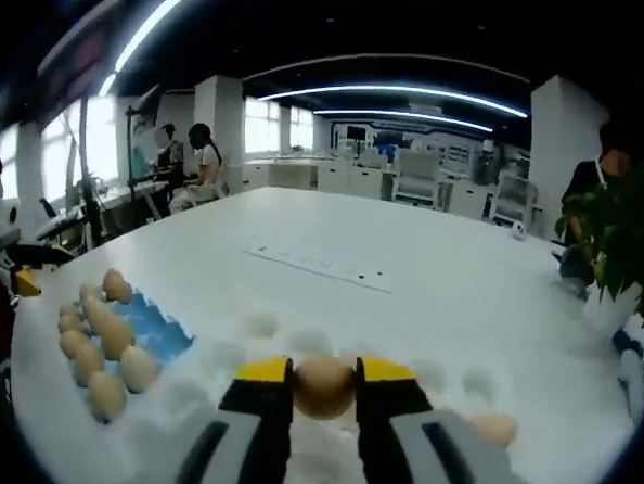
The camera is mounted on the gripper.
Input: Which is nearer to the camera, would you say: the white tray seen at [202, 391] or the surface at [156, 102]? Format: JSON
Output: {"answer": "white tray seen at [202, 391]"}
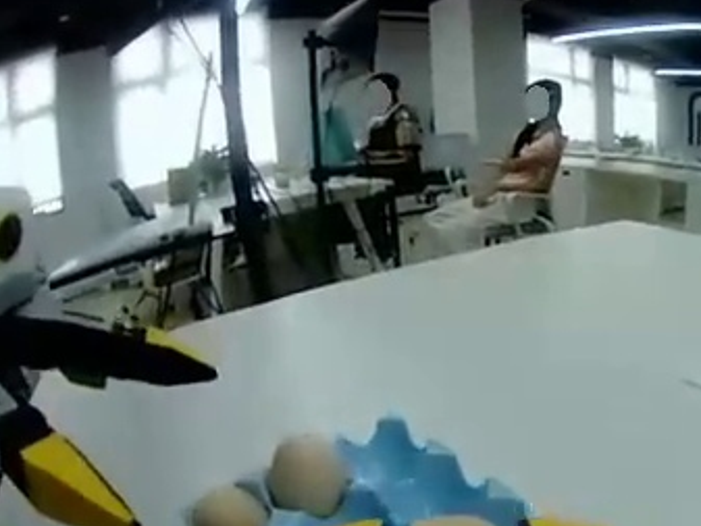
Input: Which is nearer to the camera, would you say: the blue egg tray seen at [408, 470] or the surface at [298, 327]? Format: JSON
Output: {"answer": "blue egg tray seen at [408, 470]"}
